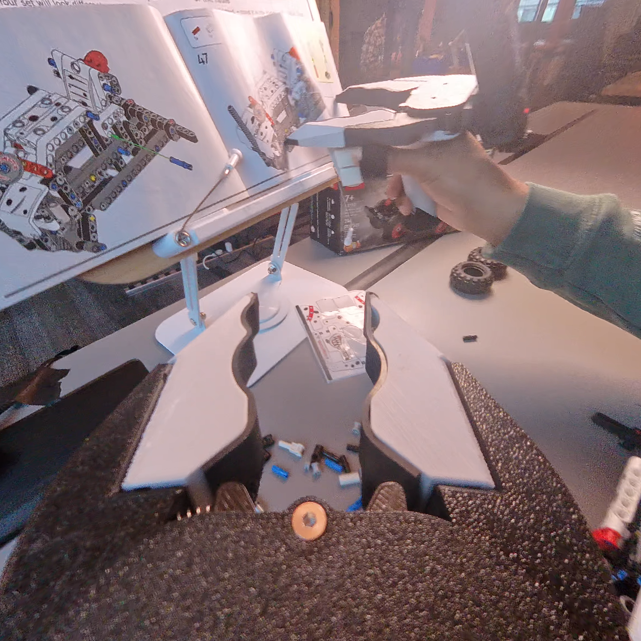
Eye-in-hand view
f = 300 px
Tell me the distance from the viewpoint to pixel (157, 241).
219 millimeters or so.

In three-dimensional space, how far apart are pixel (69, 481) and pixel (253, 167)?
Looks like 267 millimeters.

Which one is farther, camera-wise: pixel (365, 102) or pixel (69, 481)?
It would be pixel (365, 102).

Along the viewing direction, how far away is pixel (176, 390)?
It's roughly 83 millimeters from the lens.

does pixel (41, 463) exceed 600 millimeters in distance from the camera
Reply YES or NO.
NO

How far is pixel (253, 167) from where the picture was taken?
Its depth is about 269 millimeters.

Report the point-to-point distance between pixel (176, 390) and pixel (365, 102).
Looks like 347 millimeters.

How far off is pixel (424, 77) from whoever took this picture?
About 300 millimeters from the camera.

